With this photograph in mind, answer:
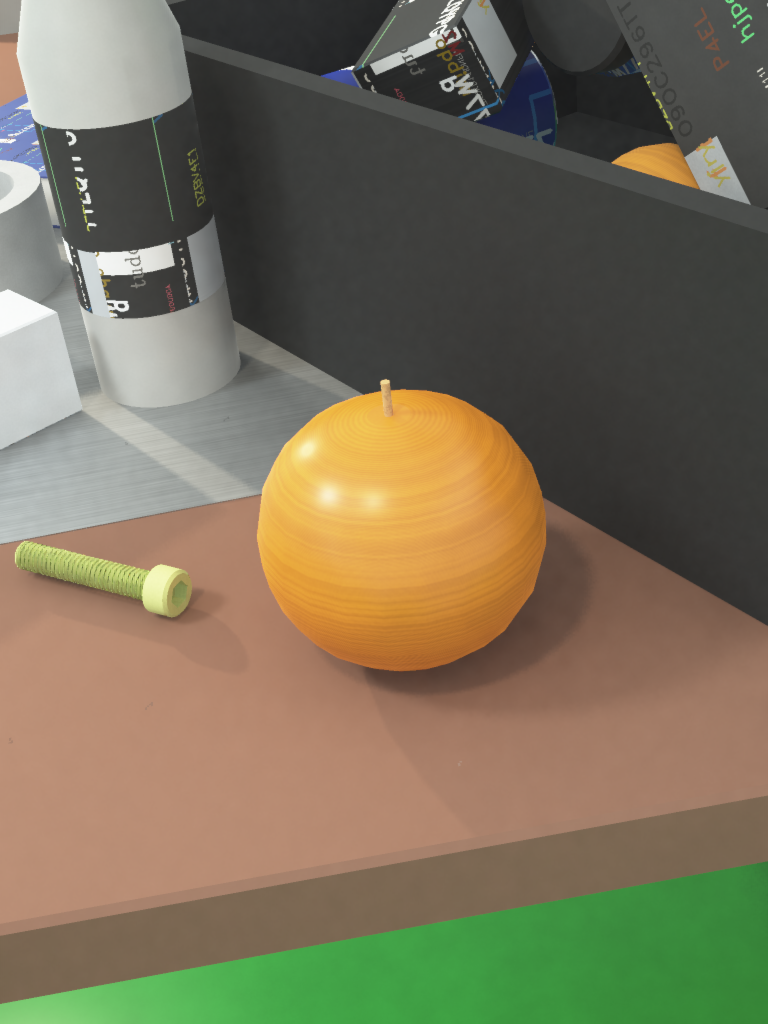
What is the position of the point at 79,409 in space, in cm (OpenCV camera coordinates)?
(-12.4, -4.2, 53.6)

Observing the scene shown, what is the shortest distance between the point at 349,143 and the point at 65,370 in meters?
0.151

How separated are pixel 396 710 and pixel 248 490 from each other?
0.132 m

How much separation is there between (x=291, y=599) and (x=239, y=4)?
37.0 centimetres

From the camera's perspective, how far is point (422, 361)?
0.479m

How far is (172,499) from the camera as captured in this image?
0.475 m

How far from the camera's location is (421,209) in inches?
17.34

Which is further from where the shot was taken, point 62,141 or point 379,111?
point 62,141

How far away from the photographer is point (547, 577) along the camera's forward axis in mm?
417

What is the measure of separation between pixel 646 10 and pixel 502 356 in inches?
4.97

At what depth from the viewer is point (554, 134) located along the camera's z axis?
593mm

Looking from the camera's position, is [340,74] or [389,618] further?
[340,74]

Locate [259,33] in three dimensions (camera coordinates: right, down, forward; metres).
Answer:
(-0.060, -0.229, 0.630)

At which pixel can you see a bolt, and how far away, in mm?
(145, 586), 412 mm

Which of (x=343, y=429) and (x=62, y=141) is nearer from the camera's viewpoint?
(x=343, y=429)

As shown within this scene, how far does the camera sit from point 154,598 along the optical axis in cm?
41.1

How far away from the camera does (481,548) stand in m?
0.344

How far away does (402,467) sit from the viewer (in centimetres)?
34.3
